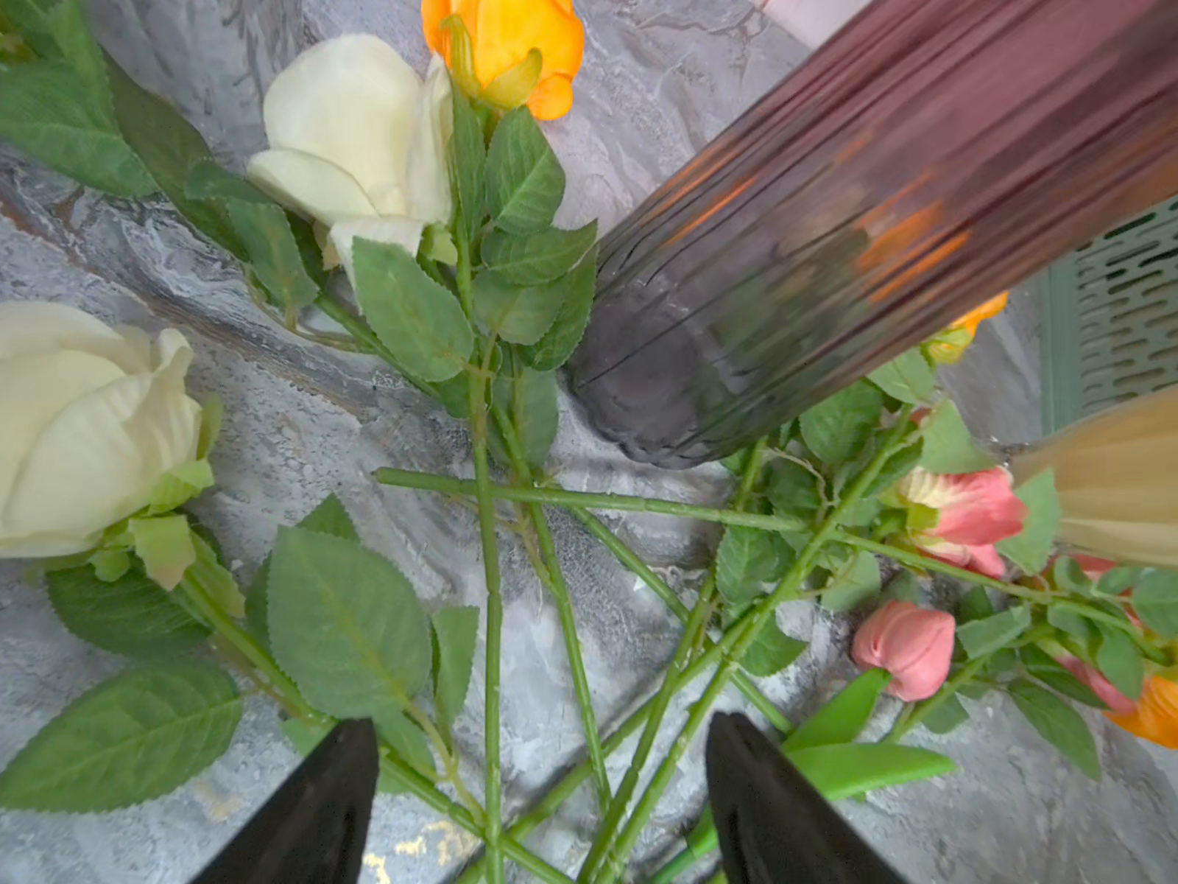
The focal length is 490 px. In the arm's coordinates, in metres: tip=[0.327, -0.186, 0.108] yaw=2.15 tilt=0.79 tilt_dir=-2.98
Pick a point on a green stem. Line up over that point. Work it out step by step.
Green stem: pixel (752, 621)
Going straight down, the gripper lands at: (452, 666)
Offset right in the picture ≈ 0.118 m
Offset up in the picture ≈ 0.011 m
Picture right, in the arm's axes = (cos(yaw), sin(yaw)) = (cos(2.15), sin(2.15)) = (-0.547, 0.837)
Picture up, in the arm's axes = (-sin(yaw), cos(yaw)) = (-0.837, -0.547)
Move = offset right * picture right + offset up * picture up = 0.118 * (-0.547, 0.837) + 0.011 * (-0.837, -0.547) = (-0.074, 0.093) m
Target = tip + move = (0.327, -0.186) + (-0.074, 0.093) = (0.253, -0.093) m
Distance to move = sqrt((-0.074)^2 + 0.093^2) = 0.119 m
Lined up already (within 0.02 m)? 0.119 >= 0.02, so no
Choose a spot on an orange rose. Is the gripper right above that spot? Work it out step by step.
Orange rose: pixel (521, 38)
Going straight down, the gripper lands at: (452, 666)
Offset right in the picture ≈ 0.010 m
Offset up in the picture ≈ 0.211 m
Picture right, in the arm's axes = (cos(yaw), sin(yaw)) = (cos(2.15), sin(2.15)) = (-0.547, 0.837)
Picture up, in the arm's axes = (-sin(yaw), cos(yaw)) = (-0.837, -0.547)
Move = offset right * picture right + offset up * picture up = 0.010 * (-0.547, 0.837) + 0.211 * (-0.837, -0.547) = (-0.182, -0.107) m
Target = tip + move = (0.327, -0.186) + (-0.182, -0.107) = (0.145, -0.293) m
Distance to move = sqrt((-0.182)^2 + (-0.107)^2) = 0.211 m
Lined up (within 0.02 m)? 0.211 >= 0.02, so no
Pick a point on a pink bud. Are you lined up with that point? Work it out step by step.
Pink bud: pixel (904, 639)
Going straight down, the gripper lands at: (452, 666)
Offset right in the picture ≈ 0.207 m
Offset up in the picture ≈ 0.001 m
Picture right, in the arm's axes = (cos(yaw), sin(yaw)) = (cos(2.15), sin(2.15)) = (-0.547, 0.837)
Picture up, in the arm's axes = (-sin(yaw), cos(yaw)) = (-0.837, -0.547)
Move = offset right * picture right + offset up * picture up = 0.207 * (-0.547, 0.837) + 0.001 * (-0.837, -0.547) = (-0.114, 0.173) m
Target = tip + move = (0.327, -0.186) + (-0.114, 0.173) = (0.213, -0.013) m
Distance to move = sqrt((-0.114)^2 + 0.173^2) = 0.207 m
Lined up (within 0.02 m)? 0.207 >= 0.02, so no
